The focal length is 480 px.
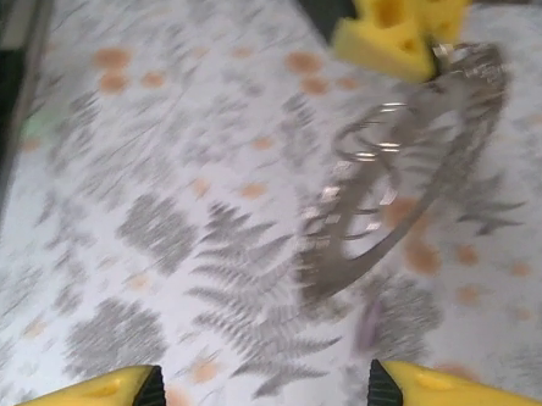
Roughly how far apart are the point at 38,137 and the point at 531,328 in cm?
42.5

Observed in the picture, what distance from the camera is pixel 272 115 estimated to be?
0.462 m

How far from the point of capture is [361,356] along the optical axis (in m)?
0.323

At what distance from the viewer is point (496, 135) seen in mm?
487

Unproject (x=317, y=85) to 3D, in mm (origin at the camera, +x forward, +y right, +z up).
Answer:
(500, 49, 123)

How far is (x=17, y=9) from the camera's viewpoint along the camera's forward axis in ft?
1.698

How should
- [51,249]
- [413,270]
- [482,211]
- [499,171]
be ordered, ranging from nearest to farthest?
[51,249] < [413,270] < [482,211] < [499,171]

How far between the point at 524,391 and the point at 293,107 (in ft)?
1.007

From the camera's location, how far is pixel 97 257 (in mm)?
343

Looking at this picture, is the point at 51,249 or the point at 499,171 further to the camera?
the point at 499,171

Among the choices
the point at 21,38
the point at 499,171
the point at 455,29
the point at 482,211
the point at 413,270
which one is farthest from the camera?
the point at 21,38

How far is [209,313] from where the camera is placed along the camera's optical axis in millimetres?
327

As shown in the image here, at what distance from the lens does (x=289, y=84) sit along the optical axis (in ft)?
1.627

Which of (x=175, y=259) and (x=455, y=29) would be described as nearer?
(x=455, y=29)

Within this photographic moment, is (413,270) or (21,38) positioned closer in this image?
(413,270)

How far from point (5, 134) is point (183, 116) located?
0.154 m

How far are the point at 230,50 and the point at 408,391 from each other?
19.30 inches

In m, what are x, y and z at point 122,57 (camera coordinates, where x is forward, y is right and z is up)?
(0.489, -0.153, 0.150)

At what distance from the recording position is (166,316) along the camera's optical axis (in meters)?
0.322

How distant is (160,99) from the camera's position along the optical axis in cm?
45.6

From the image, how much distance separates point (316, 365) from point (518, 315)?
0.163 m

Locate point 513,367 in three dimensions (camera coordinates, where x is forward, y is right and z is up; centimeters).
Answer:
(33.2, 16.9, -11.5)

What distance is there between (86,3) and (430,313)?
494 millimetres
